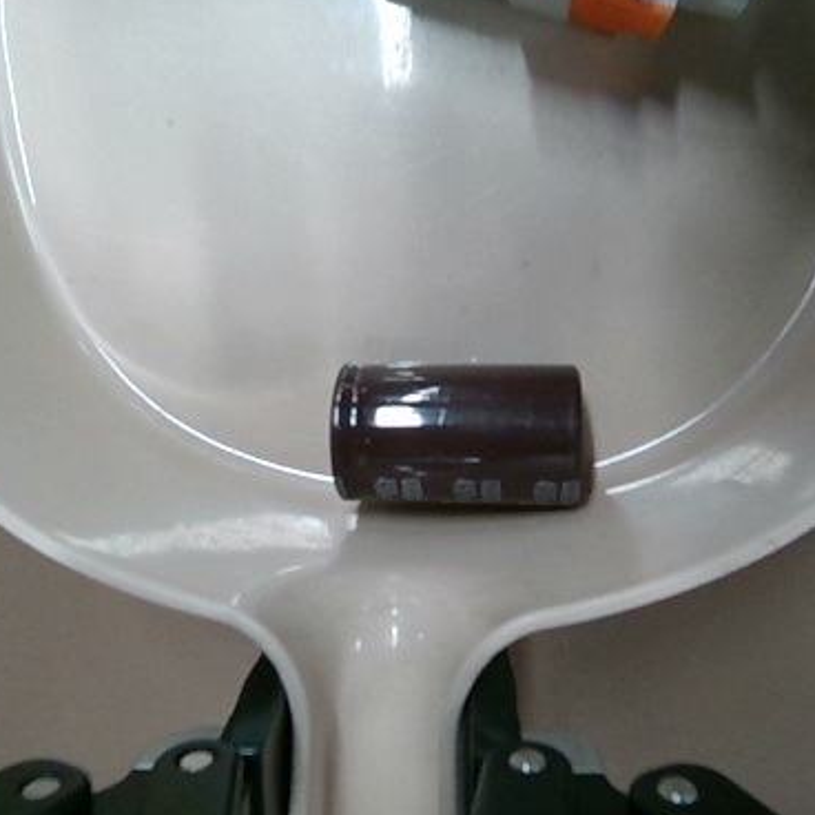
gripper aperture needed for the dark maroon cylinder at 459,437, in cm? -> 3.0 cm
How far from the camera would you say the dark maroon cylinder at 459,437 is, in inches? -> 7.1 in
